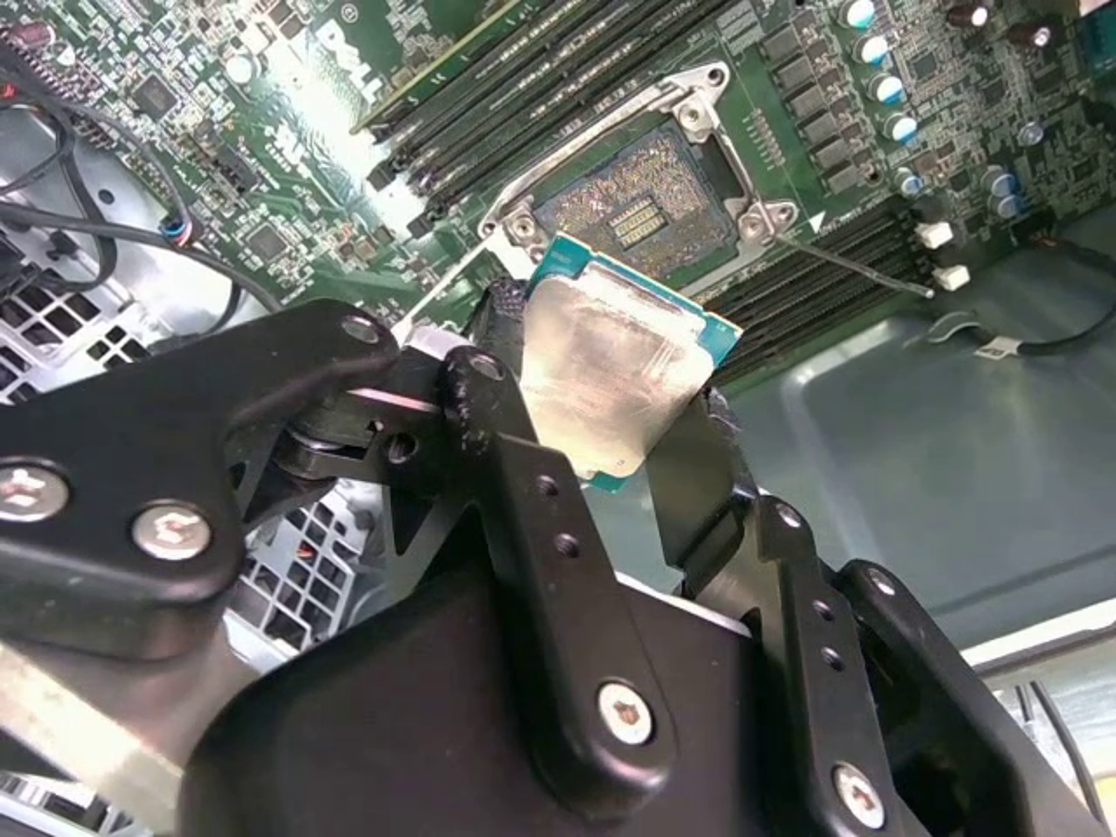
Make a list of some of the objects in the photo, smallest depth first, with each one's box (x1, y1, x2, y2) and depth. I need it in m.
1. cylindrical capacitor: [1006, 21, 1055, 51]; 0.210 m
2. cylindrical capacitor: [853, 35, 889, 65]; 0.218 m
3. cylindrical capacitor: [7, 21, 56, 52]; 0.223 m
4. cylindrical capacitor: [868, 73, 905, 105]; 0.223 m
5. cylindrical capacitor: [225, 52, 260, 85]; 0.229 m
6. cylindrical capacitor: [881, 113, 917, 143]; 0.229 m
7. black RAM slot: [424, 0, 729, 220]; 0.231 m
8. black RAM slot: [406, 0, 670, 183]; 0.234 m
9. black RAM slot: [373, 0, 602, 171]; 0.236 m
10. black cable: [0, 201, 282, 312]; 0.237 m
11. cylindrical capacitor: [980, 166, 1018, 197]; 0.240 m
12. cylindrical capacitor: [893, 167, 924, 197]; 0.242 m
13. cylindrical capacitor: [989, 195, 1025, 220]; 0.244 m
14. green motherboard: [0, 0, 1116, 326]; 0.244 m
15. metal CPU socket: [535, 124, 736, 281]; 0.252 m
16. black RAM slot: [708, 197, 931, 384]; 0.274 m

